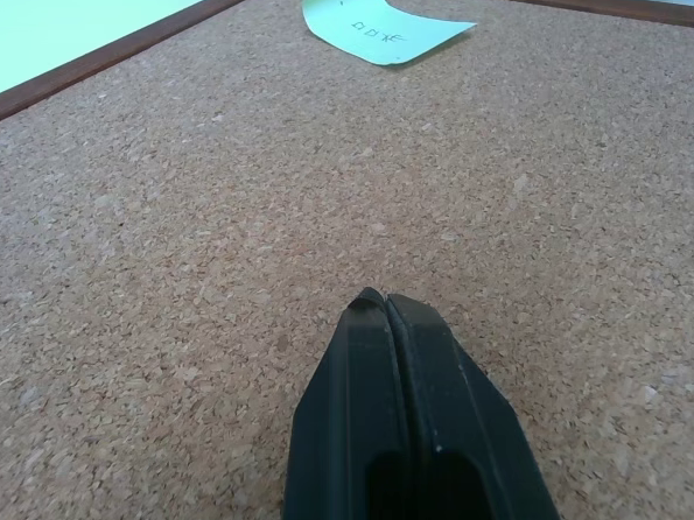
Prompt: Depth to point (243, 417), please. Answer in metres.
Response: Estimated at 0.093 metres.

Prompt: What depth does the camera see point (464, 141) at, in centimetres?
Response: 15.4 centimetres.

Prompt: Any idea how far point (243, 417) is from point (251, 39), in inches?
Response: Around 7.5 inches, point to point.

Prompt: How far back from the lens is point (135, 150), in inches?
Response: Looks like 6.3 inches.

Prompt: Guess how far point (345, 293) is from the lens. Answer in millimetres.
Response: That's 113 millimetres.

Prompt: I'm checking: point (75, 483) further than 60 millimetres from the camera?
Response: Yes

